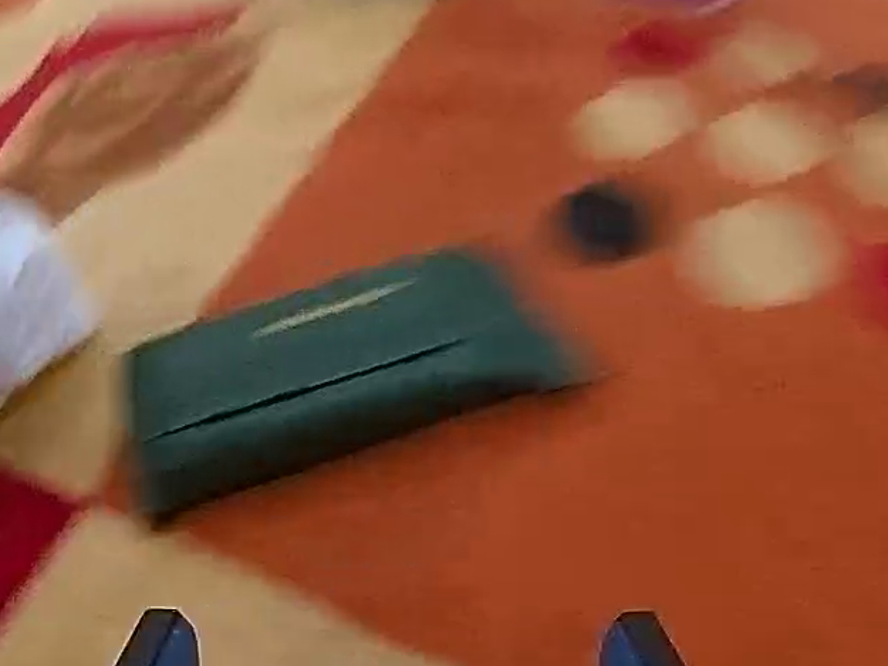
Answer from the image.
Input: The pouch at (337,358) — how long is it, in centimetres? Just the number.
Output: 8.6
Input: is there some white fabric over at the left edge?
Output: yes, there's some there
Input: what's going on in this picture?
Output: a blurry view from above of a dark green pouch-like item lying on a patterned orange, cream and red surface, with two gripper tips at the bottom edge.
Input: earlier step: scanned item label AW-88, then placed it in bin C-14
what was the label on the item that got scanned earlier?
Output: it was AW-88
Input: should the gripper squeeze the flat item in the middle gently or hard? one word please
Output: gently
